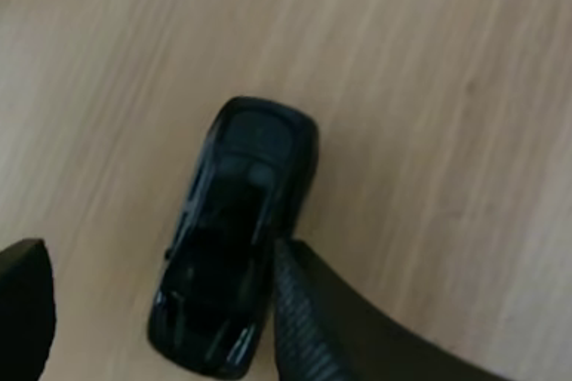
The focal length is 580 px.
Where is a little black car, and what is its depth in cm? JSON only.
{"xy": [233, 245], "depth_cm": 13.3}
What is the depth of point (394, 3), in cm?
15.5
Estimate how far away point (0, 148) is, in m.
0.168
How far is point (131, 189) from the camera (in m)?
0.159
